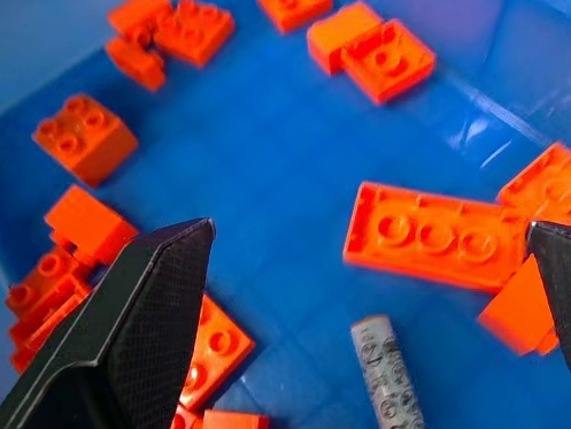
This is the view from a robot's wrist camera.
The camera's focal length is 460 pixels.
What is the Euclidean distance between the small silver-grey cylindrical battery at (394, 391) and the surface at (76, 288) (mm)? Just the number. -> 123
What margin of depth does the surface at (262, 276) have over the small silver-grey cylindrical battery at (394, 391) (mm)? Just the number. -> 36
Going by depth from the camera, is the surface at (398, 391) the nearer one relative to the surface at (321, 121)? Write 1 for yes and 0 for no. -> 1
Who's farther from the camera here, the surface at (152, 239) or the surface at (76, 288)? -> surface at (76, 288)
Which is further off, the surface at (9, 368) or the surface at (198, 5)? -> surface at (198, 5)
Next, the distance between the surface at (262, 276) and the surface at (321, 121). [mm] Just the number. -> 77
